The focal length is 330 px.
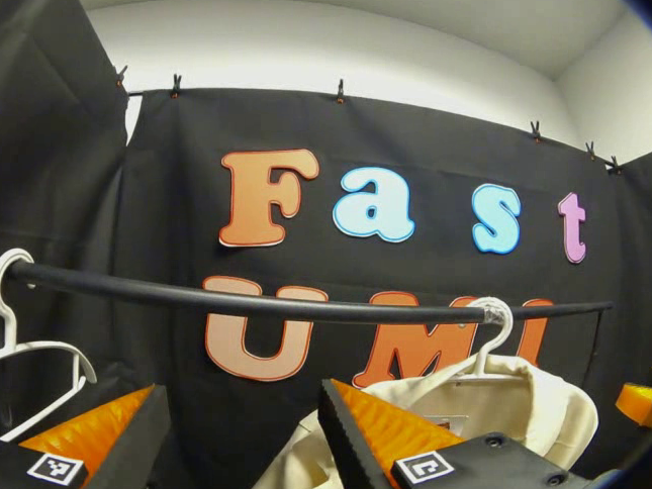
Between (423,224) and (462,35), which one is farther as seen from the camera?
(462,35)

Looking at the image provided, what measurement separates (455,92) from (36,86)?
199.4 centimetres

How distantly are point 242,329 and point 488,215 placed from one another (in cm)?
91.1

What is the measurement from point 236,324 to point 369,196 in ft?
1.995

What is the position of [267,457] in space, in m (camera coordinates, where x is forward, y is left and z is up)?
(0.863, 0.139, -0.819)

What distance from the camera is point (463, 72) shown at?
1.704m

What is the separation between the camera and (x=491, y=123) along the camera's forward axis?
114.1cm

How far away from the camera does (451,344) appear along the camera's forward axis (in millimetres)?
932

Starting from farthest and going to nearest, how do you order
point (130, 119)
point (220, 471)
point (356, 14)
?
point (356, 14), point (130, 119), point (220, 471)

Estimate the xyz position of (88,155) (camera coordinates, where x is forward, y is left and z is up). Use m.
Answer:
(0.712, 0.668, 0.301)

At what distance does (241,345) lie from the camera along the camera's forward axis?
90.3cm

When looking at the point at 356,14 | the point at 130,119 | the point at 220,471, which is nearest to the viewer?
the point at 220,471

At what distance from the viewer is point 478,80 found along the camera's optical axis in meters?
1.705

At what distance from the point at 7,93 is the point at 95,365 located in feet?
2.792

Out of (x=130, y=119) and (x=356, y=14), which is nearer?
(x=130, y=119)

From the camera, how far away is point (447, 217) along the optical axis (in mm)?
1007

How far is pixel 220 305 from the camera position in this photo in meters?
0.225

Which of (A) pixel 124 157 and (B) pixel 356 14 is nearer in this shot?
(A) pixel 124 157

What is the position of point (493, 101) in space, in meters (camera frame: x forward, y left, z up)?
(1.674, -1.143, 0.983)

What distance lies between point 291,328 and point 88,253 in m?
0.650

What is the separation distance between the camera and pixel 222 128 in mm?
1048

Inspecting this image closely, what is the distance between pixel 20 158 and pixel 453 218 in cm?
118.1

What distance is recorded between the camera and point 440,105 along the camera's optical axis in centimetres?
126.9
